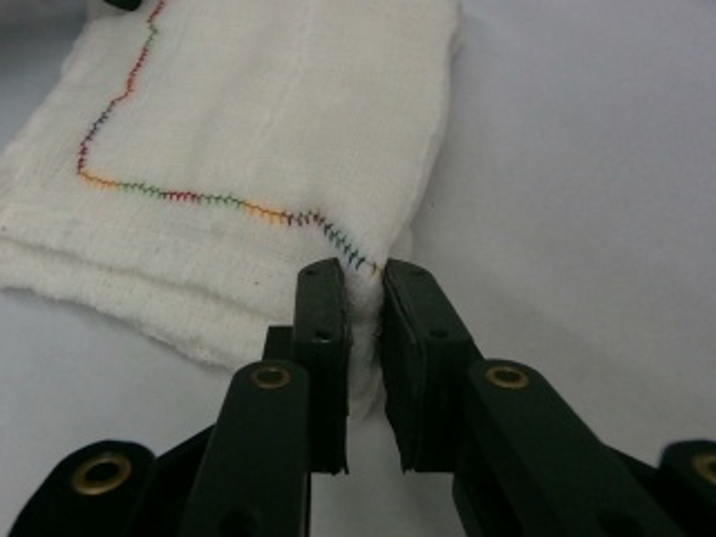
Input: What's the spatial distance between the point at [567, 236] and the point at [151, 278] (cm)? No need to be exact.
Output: 11 cm
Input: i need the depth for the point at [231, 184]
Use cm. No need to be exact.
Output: 12 cm
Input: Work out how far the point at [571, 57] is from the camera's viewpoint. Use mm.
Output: 157 mm
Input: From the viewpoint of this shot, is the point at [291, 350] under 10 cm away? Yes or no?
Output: yes
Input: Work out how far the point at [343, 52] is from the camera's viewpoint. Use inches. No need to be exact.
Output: 6 in
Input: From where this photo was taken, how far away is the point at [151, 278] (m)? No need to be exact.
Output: 0.11 m
